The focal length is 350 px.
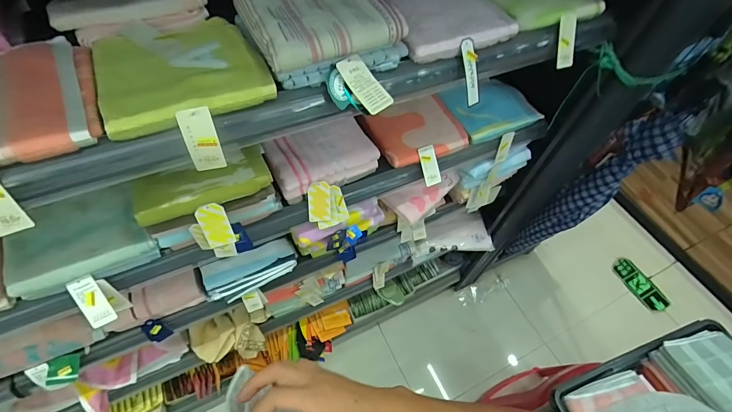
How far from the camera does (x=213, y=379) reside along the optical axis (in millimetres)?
1101

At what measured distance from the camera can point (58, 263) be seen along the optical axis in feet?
1.640

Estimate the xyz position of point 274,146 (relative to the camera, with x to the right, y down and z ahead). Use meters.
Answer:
(-0.162, -0.106, 0.623)

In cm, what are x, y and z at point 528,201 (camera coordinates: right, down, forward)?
(48.8, -1.4, 105.0)

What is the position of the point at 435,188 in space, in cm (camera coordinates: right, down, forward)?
(16.9, -4.2, 84.6)

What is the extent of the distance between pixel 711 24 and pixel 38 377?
1.324 metres

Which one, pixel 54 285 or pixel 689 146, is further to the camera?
pixel 689 146

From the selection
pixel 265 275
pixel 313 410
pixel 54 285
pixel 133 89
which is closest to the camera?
pixel 313 410

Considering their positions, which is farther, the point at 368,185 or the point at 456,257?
the point at 456,257

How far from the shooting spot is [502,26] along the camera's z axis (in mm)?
515

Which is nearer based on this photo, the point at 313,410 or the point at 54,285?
the point at 313,410

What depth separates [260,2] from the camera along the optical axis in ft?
1.446

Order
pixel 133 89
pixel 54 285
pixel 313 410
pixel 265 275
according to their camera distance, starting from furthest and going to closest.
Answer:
pixel 265 275, pixel 54 285, pixel 133 89, pixel 313 410

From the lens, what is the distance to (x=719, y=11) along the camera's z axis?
52.2cm

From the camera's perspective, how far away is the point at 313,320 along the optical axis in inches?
49.61

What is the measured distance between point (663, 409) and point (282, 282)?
70.8cm

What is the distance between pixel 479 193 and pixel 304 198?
500 millimetres

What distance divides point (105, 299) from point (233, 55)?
414 mm

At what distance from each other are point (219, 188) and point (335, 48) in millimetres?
247

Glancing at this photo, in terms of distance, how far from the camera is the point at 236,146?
1.730 feet

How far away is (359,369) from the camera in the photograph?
1448 millimetres

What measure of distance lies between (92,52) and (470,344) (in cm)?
180.9

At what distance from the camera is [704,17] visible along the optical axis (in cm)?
53.3
